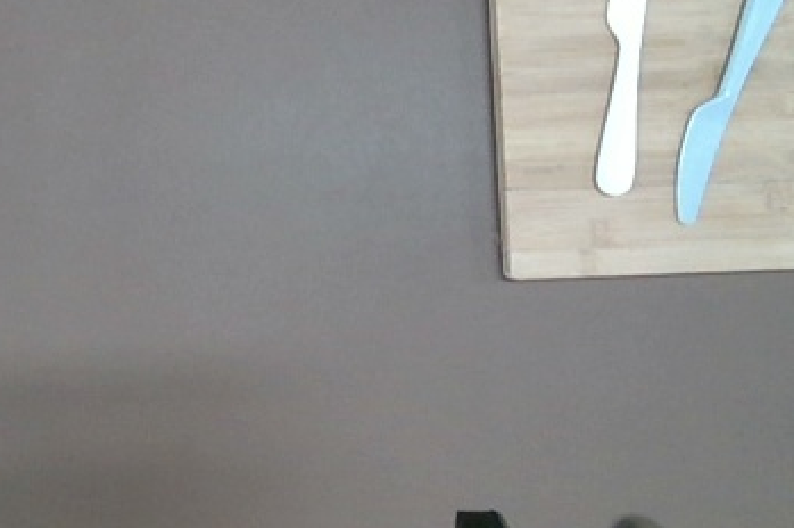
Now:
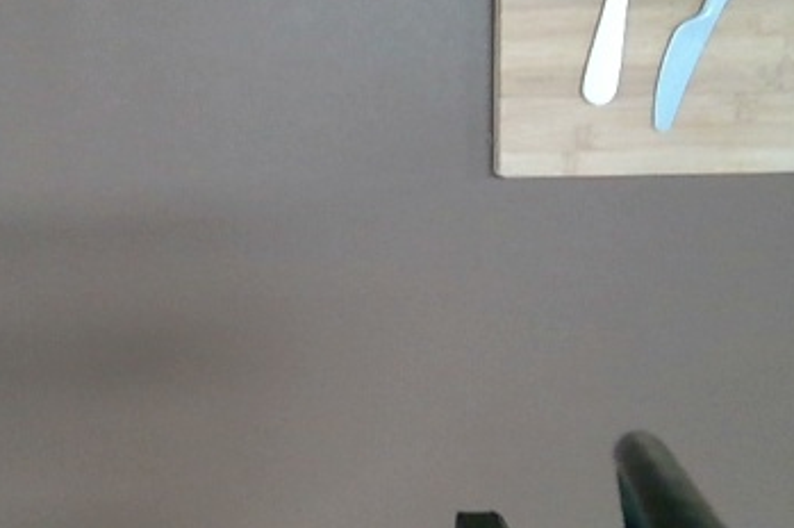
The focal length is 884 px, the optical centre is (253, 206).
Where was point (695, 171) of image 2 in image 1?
[727, 268]
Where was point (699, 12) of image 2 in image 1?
[716, 94]
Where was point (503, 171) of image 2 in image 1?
[514, 273]
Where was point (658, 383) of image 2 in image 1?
[708, 516]
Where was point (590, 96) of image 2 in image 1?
[605, 187]
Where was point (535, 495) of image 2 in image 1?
out of view
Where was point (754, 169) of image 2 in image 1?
[793, 264]
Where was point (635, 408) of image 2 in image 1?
out of view
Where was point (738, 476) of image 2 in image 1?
out of view
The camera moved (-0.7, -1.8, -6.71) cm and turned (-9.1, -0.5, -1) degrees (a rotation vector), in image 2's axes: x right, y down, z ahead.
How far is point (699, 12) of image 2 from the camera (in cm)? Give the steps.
In image 1: (716, 94)
Lens distortion: small
Without the rotation = (716, 94) rotated by (9.1, 0.5, 1) degrees = (745, -45)
Shift in y = -45 − 12 = -57 px
Pixels from centre = -45 − 206 = -251 px
Depth = (focal length × move down − pixels from centre × move ahead) ÷ shift = (884 × (-1.8) − (-251) × (-6.71)) ÷ (-57) = (-1591.2 − 1684.21) ÷ (-57) = -3275.41 ÷ (-57) = 57.5 cm
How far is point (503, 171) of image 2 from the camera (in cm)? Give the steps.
In image 1: (514, 273)
Lens distortion: small
Without the rotation = (514, 273) rotated by (9.1, 0.5, 1) degrees = (522, 137)
Shift in y = 137 − 171 = -34 px
Pixels from centre = 137 − 206 = -69 px
Depth = (focal length × move down − pixels from centre × move ahead) ÷ shift = (884 × (-1.8) − (-69) × (-6.71)) ÷ (-34) = (-1591.2 − 462.99) ÷ (-34) = -2054.19 ÷ (-34) = 60.4 cm
